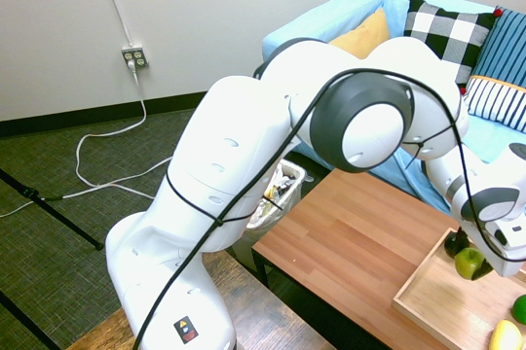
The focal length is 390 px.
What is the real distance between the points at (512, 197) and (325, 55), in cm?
44.7
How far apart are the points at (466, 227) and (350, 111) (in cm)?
61.5
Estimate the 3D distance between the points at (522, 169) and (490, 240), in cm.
19.5
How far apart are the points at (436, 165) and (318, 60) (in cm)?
40.2
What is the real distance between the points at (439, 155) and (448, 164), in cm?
19.4
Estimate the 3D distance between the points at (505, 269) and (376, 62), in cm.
53.1
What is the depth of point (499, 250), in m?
0.779
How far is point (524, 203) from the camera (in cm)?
72.7
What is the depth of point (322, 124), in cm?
38.5
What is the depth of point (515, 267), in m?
0.759
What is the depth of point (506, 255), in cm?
74.7
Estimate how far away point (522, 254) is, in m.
0.747
